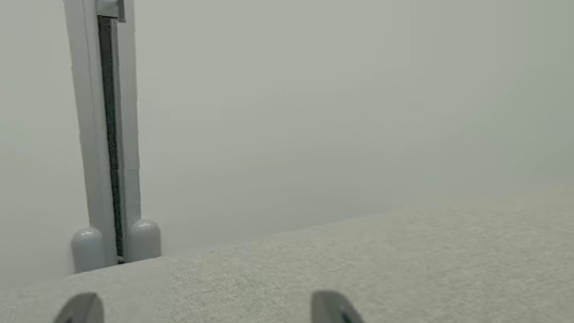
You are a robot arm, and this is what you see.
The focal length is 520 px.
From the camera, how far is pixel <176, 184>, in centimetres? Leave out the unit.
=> 65.7
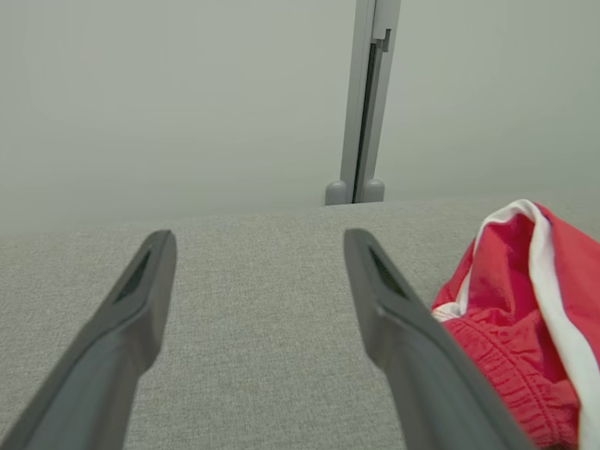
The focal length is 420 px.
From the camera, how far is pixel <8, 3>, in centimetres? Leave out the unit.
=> 54.5
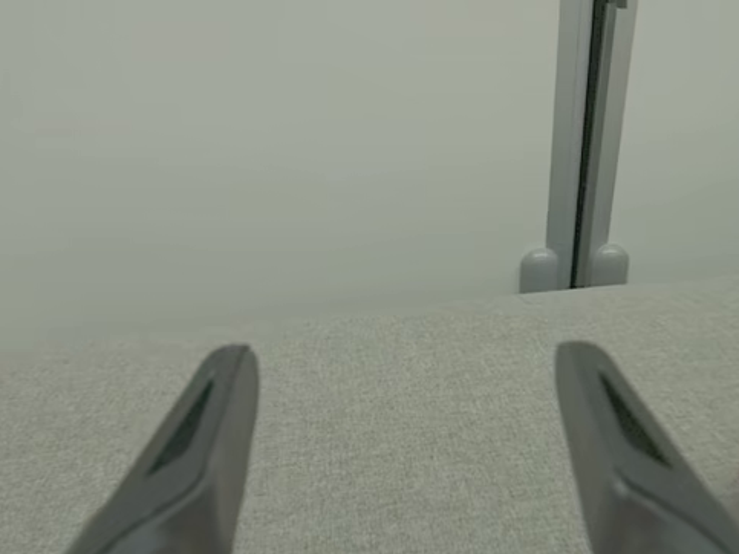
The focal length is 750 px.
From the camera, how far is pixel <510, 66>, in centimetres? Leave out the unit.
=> 67.5
